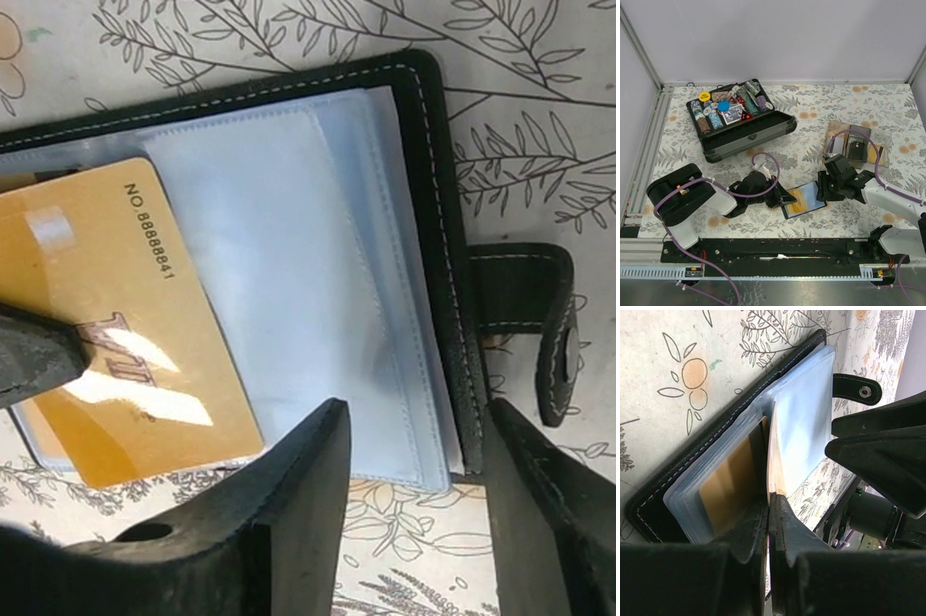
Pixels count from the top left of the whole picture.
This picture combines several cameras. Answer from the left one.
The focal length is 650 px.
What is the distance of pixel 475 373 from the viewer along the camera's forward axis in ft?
0.480

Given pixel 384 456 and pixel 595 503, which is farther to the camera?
pixel 384 456

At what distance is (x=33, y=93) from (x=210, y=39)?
5.3 centimetres

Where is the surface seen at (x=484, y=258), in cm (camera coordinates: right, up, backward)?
(3.9, 1.1, -13.9)

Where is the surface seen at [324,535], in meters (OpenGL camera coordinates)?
(0.003, -0.039, -0.111)

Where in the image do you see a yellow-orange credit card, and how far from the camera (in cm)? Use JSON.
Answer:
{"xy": [99, 331], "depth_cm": 17.7}

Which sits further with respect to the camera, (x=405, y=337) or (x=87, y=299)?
(x=87, y=299)

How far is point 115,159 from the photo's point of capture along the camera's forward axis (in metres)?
0.163

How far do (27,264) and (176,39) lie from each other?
6.5 cm

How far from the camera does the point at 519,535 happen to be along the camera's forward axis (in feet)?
0.296

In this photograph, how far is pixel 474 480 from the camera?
6.51 inches

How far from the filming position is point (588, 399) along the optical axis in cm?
14.3

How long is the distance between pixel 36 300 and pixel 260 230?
6.3cm

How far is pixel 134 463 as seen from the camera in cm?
19.4

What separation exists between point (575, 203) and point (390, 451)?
0.075 meters

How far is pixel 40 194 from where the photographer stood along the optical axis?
16.4 cm

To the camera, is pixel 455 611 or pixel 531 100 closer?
pixel 531 100

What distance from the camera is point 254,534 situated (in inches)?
2.91

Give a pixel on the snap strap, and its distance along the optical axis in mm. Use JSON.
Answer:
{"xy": [548, 339], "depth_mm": 132}
